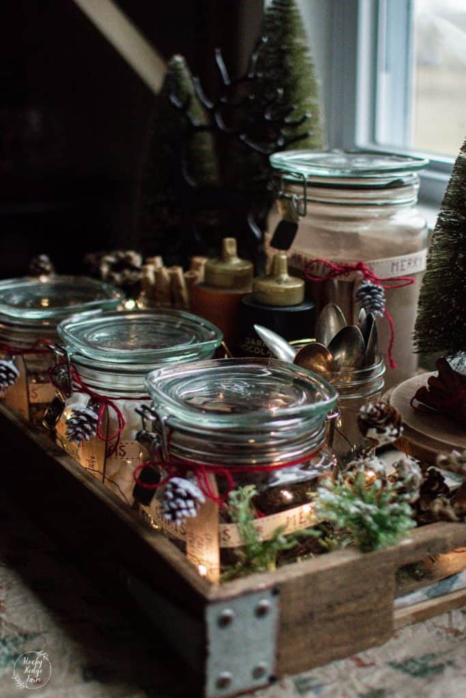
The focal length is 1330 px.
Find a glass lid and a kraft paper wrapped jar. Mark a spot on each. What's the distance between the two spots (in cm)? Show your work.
Glass lid: at (241, 392), depth ~ 84.3 cm
Kraft paper wrapped jar: at (354, 232), depth ~ 101.7 cm
Gap in the image plane ~ 14.6 cm
Depth gap = 101.7 - 84.3 = 17.4 cm
Total distance = sqrt(gap in the image plane**2 + depth gap**2) = sqrt(14.6**2 + 17.4**2) = 22.7 cm
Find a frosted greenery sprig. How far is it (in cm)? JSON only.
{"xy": [370, 503], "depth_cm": 80.1}
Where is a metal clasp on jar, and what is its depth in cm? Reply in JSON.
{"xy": [155, 435], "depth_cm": 82.8}
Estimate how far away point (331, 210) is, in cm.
103.2
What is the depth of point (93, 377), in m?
0.907
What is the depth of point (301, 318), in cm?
97.7
